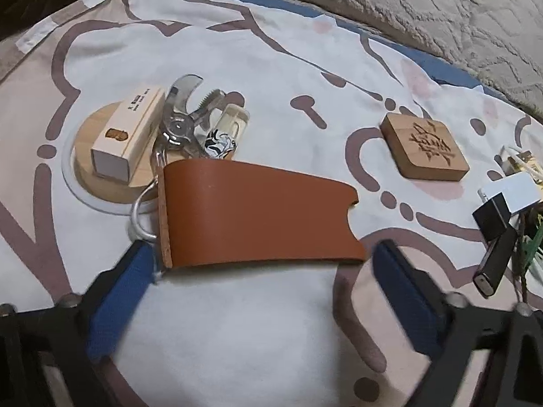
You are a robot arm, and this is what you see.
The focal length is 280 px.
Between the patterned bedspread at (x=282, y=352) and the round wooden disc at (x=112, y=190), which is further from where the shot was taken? the round wooden disc
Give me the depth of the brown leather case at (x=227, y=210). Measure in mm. 112 millimeters
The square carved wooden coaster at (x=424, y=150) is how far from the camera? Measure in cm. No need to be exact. 20 centimeters
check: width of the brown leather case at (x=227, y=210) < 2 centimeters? no
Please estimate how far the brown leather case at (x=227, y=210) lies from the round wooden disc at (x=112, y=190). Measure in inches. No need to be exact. 2 inches
